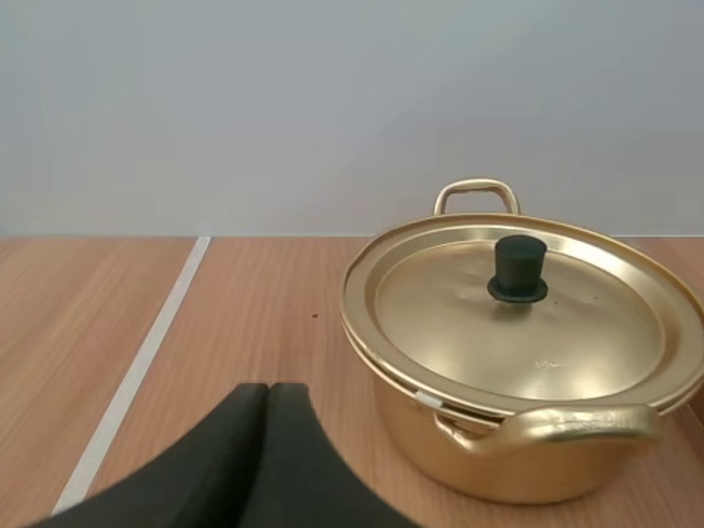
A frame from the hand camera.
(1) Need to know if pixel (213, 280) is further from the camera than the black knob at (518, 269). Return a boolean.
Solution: true
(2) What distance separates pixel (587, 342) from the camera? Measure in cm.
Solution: 25
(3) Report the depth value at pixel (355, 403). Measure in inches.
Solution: 13
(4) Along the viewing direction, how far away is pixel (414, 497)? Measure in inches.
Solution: 11
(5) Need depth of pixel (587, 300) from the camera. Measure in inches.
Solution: 11
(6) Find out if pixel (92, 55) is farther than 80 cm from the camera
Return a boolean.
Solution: false
